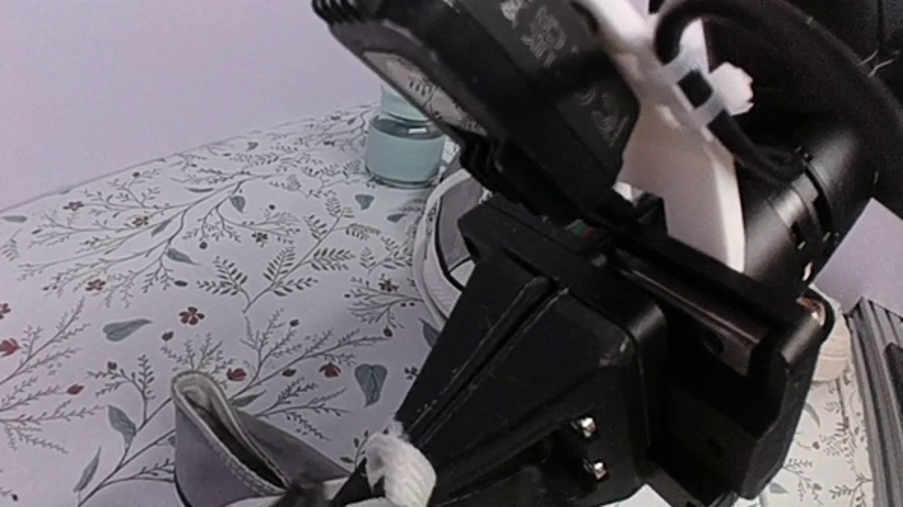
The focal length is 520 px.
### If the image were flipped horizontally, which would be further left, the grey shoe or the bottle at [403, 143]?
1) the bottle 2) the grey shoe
1

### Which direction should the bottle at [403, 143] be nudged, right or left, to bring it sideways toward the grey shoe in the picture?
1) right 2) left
2

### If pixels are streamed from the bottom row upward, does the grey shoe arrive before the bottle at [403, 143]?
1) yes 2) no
1

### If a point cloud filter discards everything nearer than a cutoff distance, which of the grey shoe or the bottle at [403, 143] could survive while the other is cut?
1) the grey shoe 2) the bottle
2

